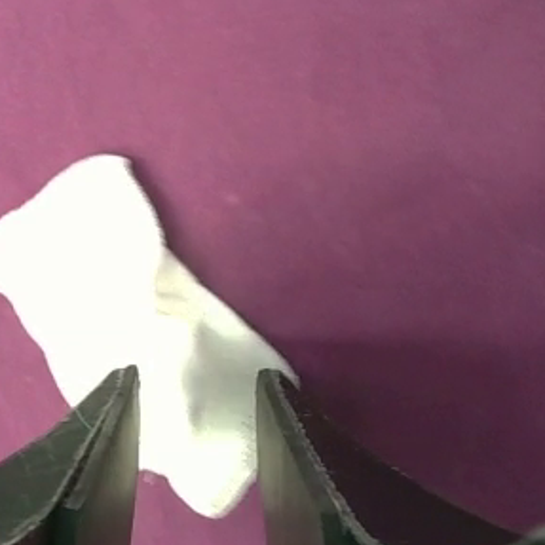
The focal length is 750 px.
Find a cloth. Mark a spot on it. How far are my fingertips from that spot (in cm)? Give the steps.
Where the fingertips would meet: at (196, 386), depth ≈ 14.9 cm
Cloth: at (80, 261), depth ≈ 17.0 cm
Forward = object depth - fingertip depth = 17.0 - 14.9 = 2.1 cm
Right of the fingertips ≈ -2.6 cm
Down from the fingertips ≈ -2.6 cm
Total distance = √(forward² + right² + down²) = √(2.1² + (-2.6)² + (-2.6)²) = 4.2 cm
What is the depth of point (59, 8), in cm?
15.7
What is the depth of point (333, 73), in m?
0.126
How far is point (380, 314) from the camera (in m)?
0.132
